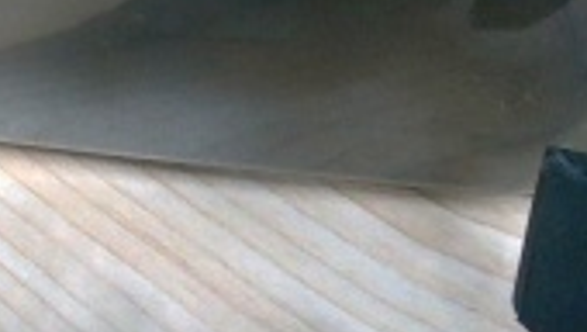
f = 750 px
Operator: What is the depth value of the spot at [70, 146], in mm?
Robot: Maybe 134 millimetres.
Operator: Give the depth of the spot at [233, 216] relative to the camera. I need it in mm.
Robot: 140 millimetres from the camera.
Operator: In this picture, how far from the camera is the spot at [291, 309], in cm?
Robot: Looks like 13.1 centimetres.
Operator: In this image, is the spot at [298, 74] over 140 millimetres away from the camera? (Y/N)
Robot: N
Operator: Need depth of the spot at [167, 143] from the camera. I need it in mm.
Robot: The spot at [167, 143] sits about 118 millimetres away.
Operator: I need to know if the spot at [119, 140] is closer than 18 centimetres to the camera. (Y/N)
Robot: Y
